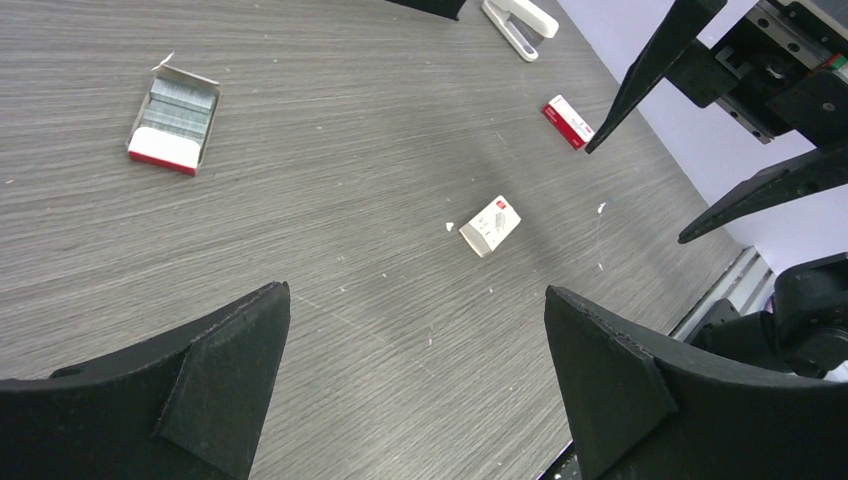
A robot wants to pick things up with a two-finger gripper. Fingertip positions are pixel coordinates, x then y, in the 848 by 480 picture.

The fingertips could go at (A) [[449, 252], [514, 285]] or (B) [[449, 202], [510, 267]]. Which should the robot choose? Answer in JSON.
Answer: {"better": "B", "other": "misses"}

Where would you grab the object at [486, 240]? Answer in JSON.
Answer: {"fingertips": [[468, 205], [507, 250]]}

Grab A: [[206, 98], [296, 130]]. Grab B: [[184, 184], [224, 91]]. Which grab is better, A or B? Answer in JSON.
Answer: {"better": "B", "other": "finger_hits_object"}

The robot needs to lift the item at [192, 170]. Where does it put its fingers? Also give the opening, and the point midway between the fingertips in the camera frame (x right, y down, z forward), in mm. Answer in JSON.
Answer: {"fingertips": [[119, 108], [228, 140]], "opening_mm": 62, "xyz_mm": [-157, -75, 273]}

